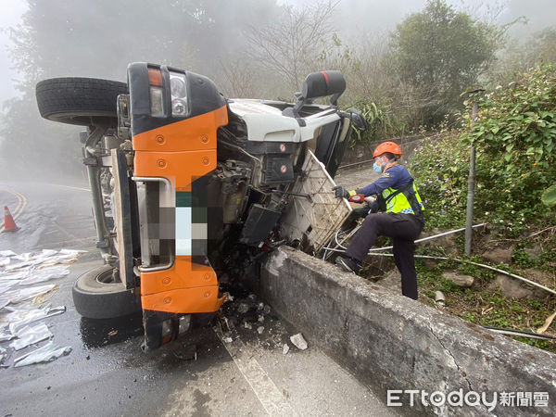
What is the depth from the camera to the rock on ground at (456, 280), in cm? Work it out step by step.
Edge pixels: (441, 276), (474, 282)
Actual span parallel to the image plane ≈ 33.4 cm
Span in pixels = √((474 − 441)² + (282 − 276)²) = 34 px
Focal length ≈ 270 px
Depth = focal length × actual span / span in pixels = 270 × 33.4 / 34 = 265.2 cm
